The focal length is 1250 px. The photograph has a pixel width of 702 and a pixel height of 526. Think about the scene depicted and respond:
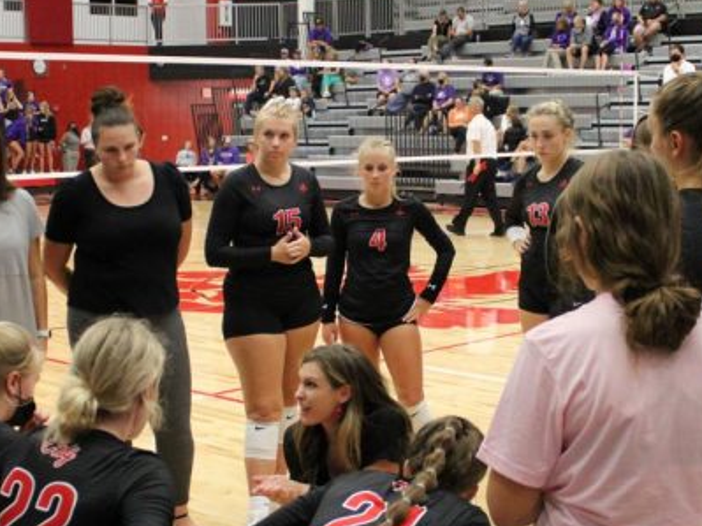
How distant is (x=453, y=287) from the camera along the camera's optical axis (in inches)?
503

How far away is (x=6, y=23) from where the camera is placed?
2853 centimetres

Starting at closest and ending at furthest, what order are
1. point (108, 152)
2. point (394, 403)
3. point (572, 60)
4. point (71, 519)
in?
point (71, 519) → point (394, 403) → point (108, 152) → point (572, 60)

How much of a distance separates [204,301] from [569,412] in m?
9.99

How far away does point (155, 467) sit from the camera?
272 centimetres

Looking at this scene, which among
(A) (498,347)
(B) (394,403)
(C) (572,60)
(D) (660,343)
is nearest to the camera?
(D) (660,343)

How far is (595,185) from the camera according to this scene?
2135 millimetres

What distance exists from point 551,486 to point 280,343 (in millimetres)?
3109

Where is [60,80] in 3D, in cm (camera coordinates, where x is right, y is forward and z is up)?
(-622, 2718, 392)

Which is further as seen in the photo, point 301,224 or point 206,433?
point 206,433

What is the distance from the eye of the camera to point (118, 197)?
4.94 meters

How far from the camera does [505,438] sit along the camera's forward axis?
2110mm

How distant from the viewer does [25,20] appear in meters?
28.4

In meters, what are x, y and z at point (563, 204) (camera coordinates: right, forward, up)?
(0.38, 2.24, 0.10)

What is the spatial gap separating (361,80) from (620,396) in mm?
24338

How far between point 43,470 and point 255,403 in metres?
2.45

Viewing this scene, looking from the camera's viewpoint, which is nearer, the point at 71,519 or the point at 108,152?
the point at 71,519

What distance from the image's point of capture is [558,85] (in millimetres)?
23004

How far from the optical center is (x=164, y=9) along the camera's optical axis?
2984cm

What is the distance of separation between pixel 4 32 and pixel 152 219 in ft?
82.2

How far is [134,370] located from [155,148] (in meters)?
23.8

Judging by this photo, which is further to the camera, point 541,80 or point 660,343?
point 541,80

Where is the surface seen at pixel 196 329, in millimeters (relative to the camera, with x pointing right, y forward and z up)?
(-1278, 10414, -554)
